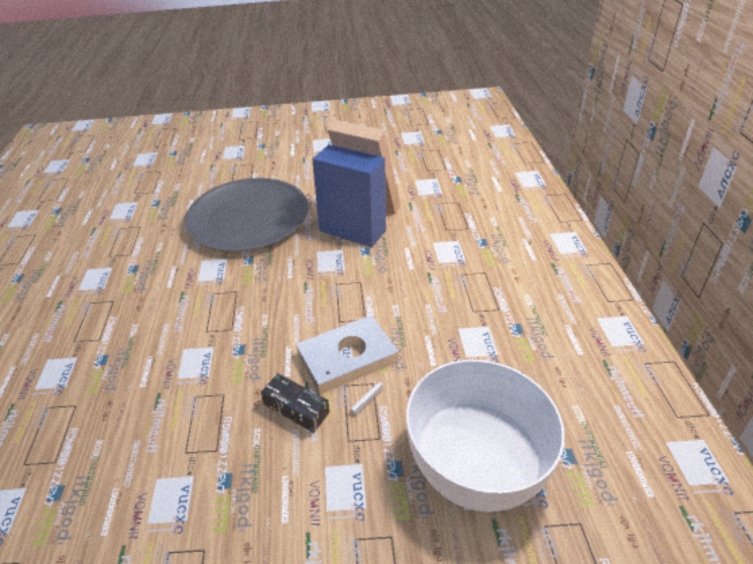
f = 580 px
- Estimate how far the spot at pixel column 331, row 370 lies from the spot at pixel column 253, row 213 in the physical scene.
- 32.2 cm
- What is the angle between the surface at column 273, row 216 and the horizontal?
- 0°
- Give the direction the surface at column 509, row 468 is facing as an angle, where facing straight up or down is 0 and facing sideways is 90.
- 0°
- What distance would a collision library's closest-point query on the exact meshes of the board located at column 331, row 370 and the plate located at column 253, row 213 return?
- 17.7 cm
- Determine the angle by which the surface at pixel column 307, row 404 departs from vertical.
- 90°
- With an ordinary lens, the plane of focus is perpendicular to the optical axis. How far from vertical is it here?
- 43°
